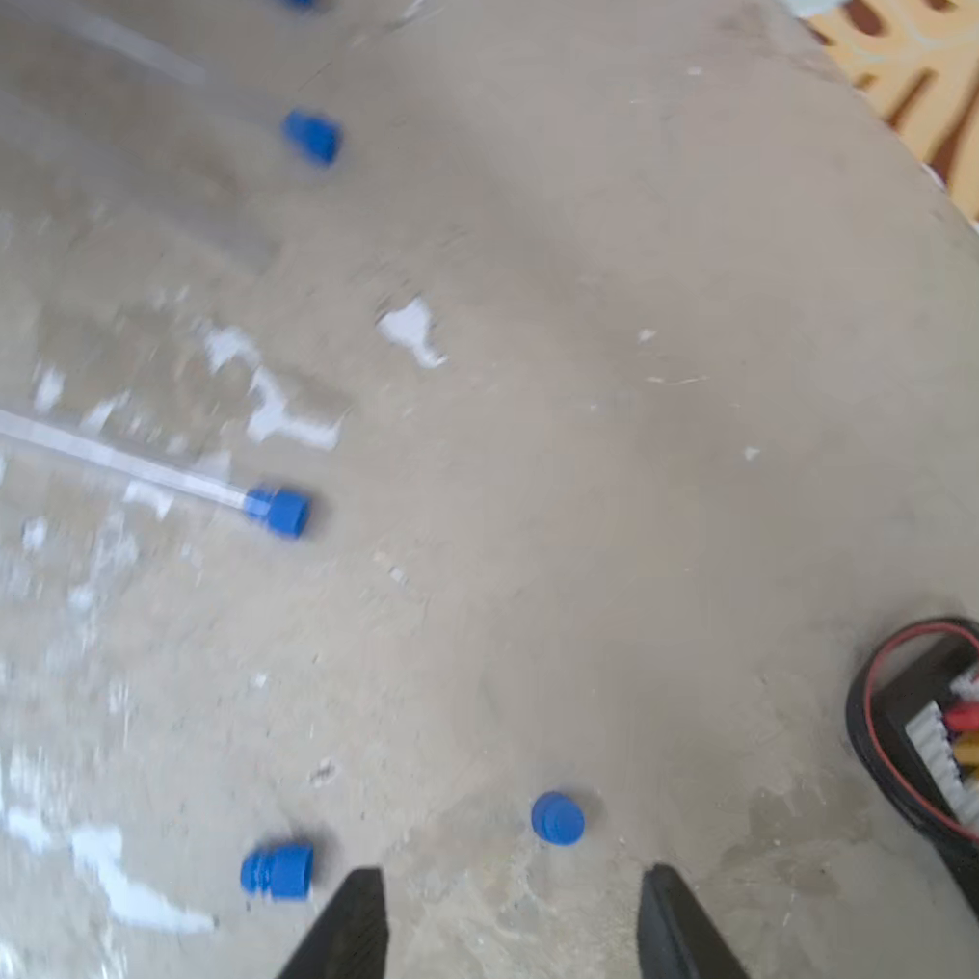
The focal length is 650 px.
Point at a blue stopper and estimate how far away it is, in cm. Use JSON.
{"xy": [278, 869], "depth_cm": 21.1}
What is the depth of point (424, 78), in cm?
31.2
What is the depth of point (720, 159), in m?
0.348
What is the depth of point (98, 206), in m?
0.257
